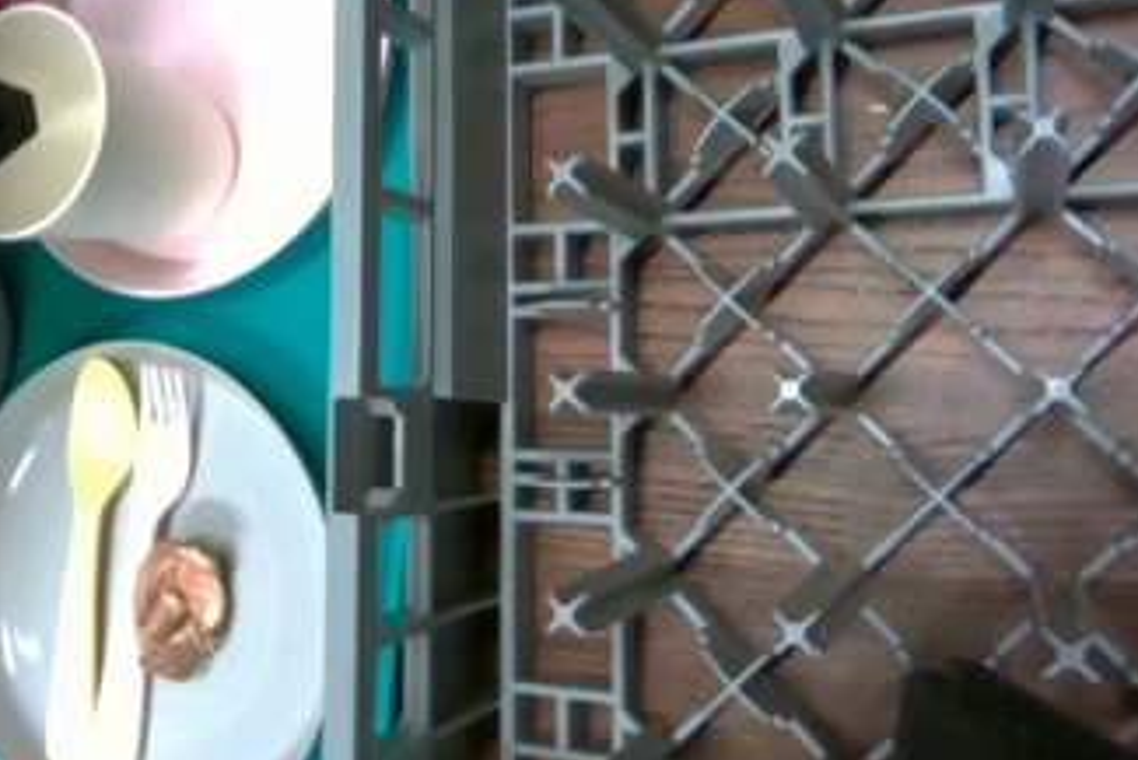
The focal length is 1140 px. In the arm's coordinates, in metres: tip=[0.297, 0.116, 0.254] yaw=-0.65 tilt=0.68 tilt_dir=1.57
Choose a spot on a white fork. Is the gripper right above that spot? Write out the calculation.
White fork: at (169, 439)
Spot straight below the gripper: (823, 500)
Error right in the image ≈ -0.234 m
Error up in the image ≈ 0.012 m
Image right, in the arm's axes = (cos(yaw), sin(yaw)) = (cos(-0.65), sin(-0.65)) = (0.796, -0.605)
Image up, in the arm's axes = (-sin(yaw), cos(yaw)) = (0.605, 0.796)
Move = error right × image right + error up × image up = -0.234 × (0.796, -0.605) + 0.012 × (0.605, 0.796) = (-0.179, 0.151) m
Target = tip + move = (0.297, 0.116) + (-0.179, 0.151) = (0.118, 0.267) m
Distance to move = √((-0.179)² + 0.151²) = 0.234 m
Lined up (within 0.02 m)? 0.234 ≥ 0.02, so no
